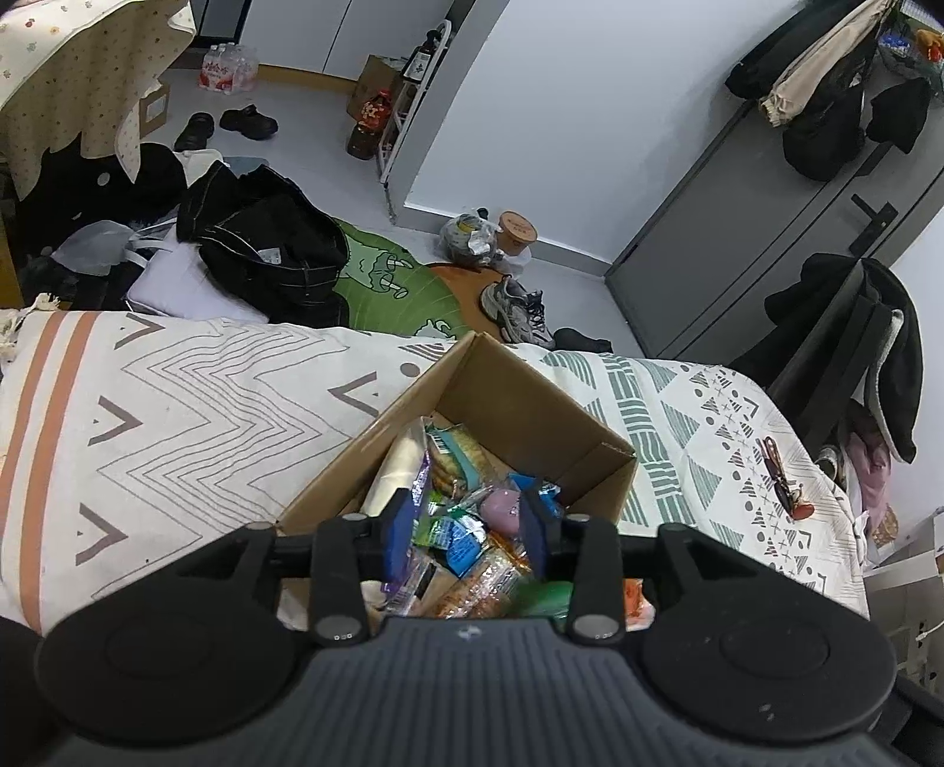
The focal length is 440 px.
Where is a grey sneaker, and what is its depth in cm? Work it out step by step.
Pixel: (516, 310)
Opposite edges: (500, 332), (542, 300)
Apparent span = √((542 - 500)² + (332 - 300)²) = 53 px
True span ≈ 14.0 cm
Depth = focal length × true span / apparent span = 440 × 14.0 / 53 = 116.2 cm
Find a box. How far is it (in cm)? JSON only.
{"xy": [382, 73], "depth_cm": 137.7}
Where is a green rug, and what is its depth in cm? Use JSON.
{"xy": [395, 294], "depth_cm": 110.0}
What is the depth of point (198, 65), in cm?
143.5
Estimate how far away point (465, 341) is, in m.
0.298
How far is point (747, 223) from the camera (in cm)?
114.1
